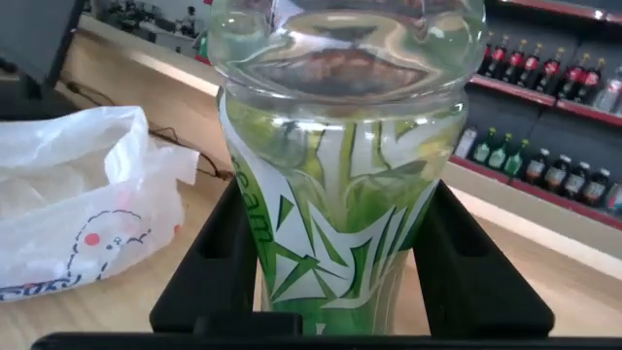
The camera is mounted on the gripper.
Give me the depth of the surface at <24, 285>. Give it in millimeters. 274 mm
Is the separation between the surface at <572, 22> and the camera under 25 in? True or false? false
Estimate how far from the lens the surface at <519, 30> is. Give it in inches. 68.1 in
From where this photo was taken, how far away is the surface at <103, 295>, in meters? 0.310 m
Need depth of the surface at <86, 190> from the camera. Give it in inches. 17.1 in
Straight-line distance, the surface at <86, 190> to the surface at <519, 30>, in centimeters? 212.8 cm
